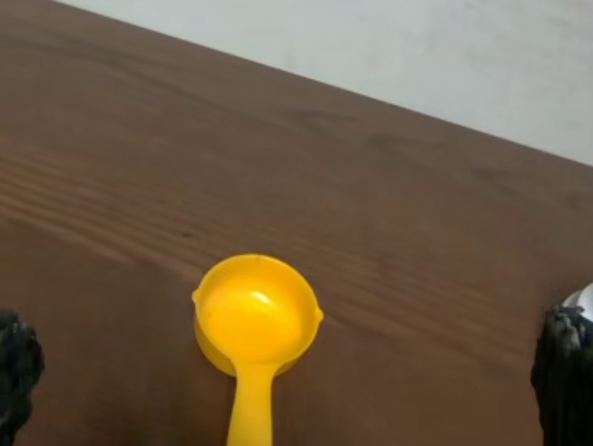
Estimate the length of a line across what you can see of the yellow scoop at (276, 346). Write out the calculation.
Physical size: about 5.6 cm
Endpoints: (214, 363), (313, 336)
Size in the image = sqrt((313 - 214)^2 + (363 - 336)^2) = 103 px
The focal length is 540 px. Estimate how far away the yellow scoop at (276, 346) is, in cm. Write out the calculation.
Depth = focal length * physical size / size in the image = 540 * 5.6 / 103 = 29.4 cm
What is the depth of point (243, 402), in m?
0.241
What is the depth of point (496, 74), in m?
0.585
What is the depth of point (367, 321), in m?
0.324
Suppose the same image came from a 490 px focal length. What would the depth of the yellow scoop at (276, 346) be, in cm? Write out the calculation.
Depth = focal length * physical size / size in the image = 490 * 5.6 / 103 = 26.6 cm
